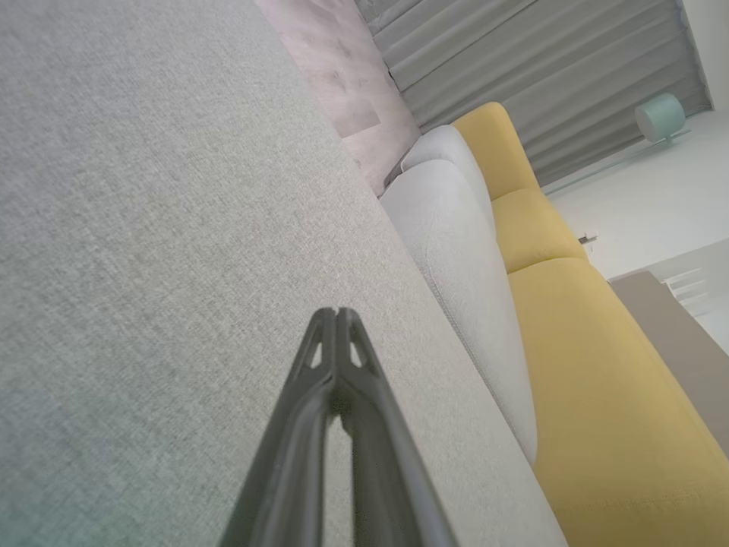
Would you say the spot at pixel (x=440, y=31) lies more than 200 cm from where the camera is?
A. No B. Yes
B.
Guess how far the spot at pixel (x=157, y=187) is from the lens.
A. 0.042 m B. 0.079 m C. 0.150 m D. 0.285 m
C.
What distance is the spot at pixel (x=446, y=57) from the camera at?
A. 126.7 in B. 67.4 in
A.
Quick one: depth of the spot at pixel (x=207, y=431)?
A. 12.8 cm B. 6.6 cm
A.
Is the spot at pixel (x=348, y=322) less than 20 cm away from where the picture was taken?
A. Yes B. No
A.
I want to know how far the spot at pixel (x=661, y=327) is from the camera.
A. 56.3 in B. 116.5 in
A.
